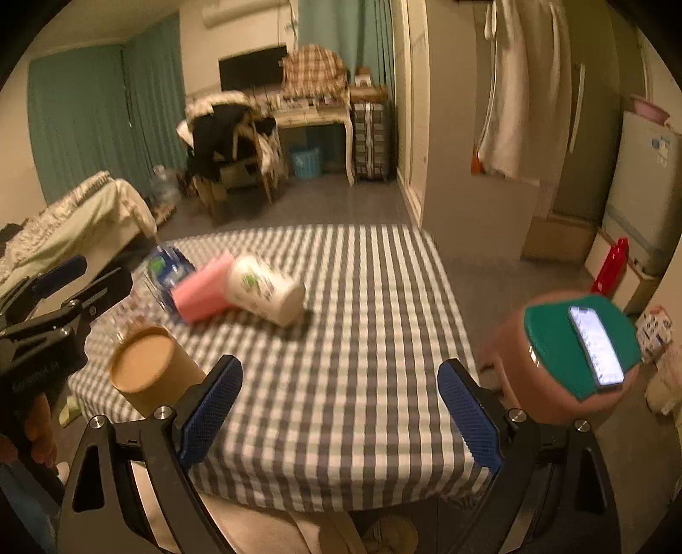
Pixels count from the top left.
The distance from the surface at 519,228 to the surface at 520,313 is 1.02 meters.
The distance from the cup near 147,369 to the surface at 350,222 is 1.55 meters.
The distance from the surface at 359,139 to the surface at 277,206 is 0.86 meters.
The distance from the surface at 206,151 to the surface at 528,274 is 1.95 meters.
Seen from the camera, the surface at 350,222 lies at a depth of 1.62 meters.
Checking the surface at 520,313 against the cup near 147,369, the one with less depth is the cup near 147,369.
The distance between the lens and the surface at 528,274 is 1.13 meters.
